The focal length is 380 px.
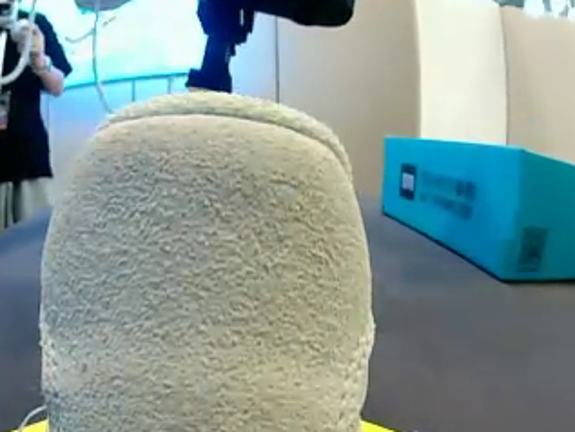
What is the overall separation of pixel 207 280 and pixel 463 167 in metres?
0.46

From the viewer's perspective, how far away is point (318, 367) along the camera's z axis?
0.06 m

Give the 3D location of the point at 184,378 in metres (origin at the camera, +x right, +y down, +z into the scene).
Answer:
(-0.017, 0.027, 0.057)

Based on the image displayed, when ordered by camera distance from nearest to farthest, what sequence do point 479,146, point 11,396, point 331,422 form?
point 331,422 < point 11,396 < point 479,146

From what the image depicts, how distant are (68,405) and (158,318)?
2.5 centimetres

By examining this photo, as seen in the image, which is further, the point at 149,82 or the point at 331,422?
the point at 149,82

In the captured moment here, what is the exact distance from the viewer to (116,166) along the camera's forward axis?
0.07 metres

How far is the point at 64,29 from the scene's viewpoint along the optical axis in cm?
147.0

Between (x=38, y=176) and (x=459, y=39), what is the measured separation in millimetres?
1929

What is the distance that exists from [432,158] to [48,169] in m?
1.07

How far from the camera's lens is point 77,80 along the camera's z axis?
60.85 inches

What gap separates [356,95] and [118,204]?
181.2cm

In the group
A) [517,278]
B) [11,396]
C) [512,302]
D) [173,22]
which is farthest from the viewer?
[173,22]

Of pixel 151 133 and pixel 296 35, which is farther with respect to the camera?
pixel 296 35

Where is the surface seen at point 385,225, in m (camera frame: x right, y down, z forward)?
(0.156, 0.012, 0.595)

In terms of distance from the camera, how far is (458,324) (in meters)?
0.27

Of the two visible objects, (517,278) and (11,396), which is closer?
(11,396)

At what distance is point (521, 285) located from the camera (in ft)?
1.18

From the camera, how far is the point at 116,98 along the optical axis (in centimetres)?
166.8

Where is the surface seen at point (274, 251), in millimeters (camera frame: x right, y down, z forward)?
(-2, 6, 67)

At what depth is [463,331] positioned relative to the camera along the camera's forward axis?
25.5cm

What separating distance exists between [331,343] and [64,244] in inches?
2.12

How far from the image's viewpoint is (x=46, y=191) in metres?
1.00
